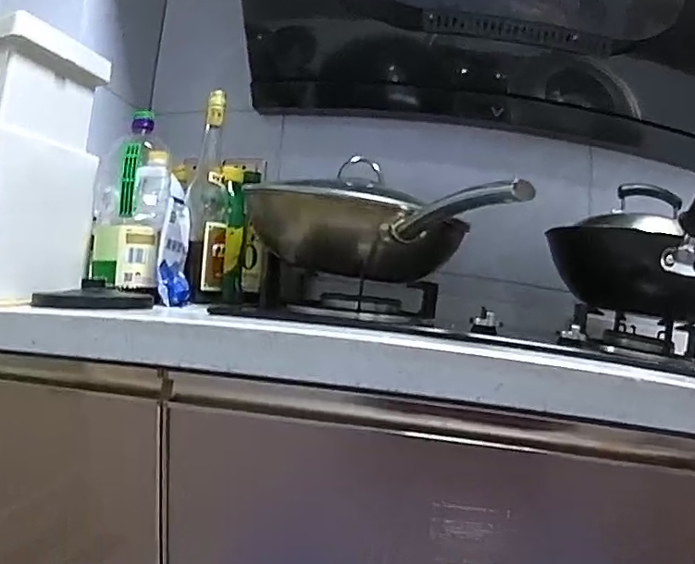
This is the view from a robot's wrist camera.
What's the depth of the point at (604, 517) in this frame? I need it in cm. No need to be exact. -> Estimated at 46 cm.
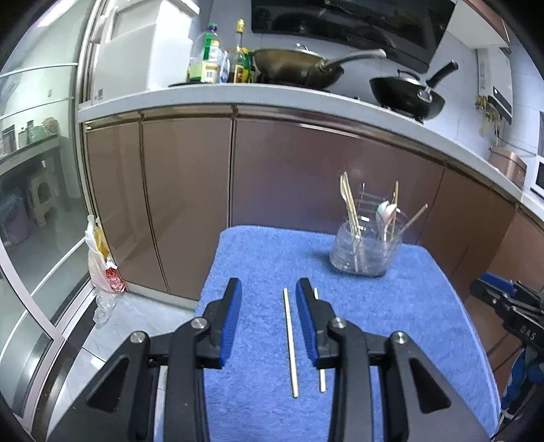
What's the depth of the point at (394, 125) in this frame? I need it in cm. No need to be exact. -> Estimated at 37 cm.
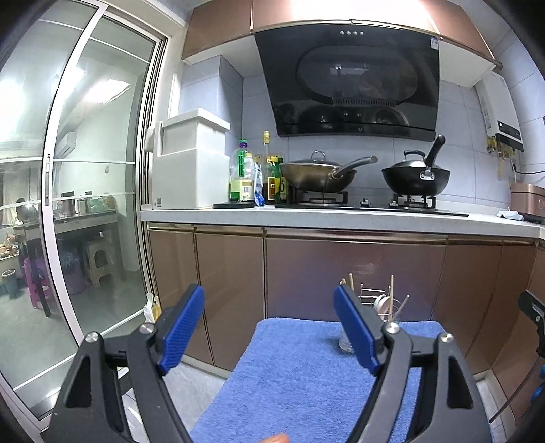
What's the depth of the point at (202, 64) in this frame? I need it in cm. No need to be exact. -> Estimated at 84 cm.
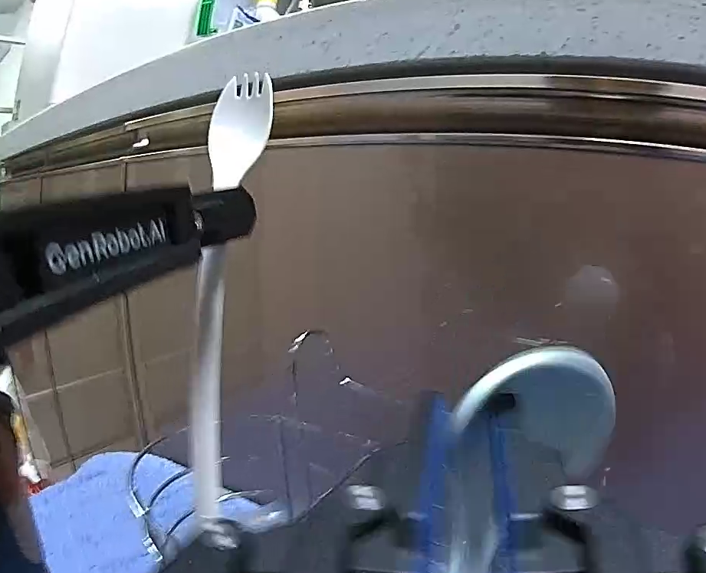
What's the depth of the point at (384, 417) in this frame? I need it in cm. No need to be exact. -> Estimated at 26 cm.
